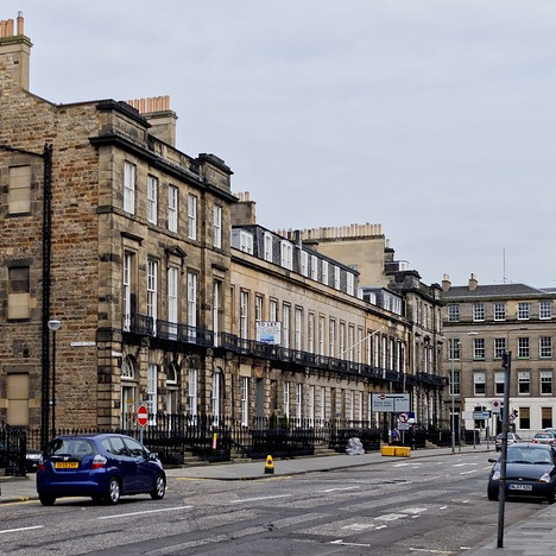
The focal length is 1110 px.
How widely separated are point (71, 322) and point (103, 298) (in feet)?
5.53

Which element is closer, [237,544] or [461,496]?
[237,544]

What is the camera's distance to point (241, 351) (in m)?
56.9

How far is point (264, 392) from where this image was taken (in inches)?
2420

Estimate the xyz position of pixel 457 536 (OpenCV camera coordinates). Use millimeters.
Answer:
(2988, 4289, 18256)

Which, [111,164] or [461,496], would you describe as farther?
[111,164]

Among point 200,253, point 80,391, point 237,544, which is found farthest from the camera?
point 200,253

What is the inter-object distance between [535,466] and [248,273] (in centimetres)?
3492

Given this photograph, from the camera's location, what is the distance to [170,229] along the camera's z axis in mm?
49680

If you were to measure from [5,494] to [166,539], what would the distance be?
11293mm

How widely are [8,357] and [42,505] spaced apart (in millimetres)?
22022

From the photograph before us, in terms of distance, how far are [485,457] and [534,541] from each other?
46428 millimetres

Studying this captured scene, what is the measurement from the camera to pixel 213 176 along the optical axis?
53.8m

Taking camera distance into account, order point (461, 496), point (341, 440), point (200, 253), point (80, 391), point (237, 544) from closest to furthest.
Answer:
point (237, 544) < point (461, 496) < point (80, 391) < point (200, 253) < point (341, 440)

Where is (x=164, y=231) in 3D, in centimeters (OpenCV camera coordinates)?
(-499, -206, 4871)

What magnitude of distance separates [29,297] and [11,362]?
2745mm

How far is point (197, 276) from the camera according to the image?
172 ft

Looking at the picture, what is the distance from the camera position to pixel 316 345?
237 feet

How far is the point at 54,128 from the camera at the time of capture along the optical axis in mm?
45077

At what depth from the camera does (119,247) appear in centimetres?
4438

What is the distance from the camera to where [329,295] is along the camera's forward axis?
74796 millimetres

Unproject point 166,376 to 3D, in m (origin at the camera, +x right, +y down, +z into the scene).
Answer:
(-4.88, 4.30, 48.39)

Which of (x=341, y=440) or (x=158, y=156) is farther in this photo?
(x=341, y=440)
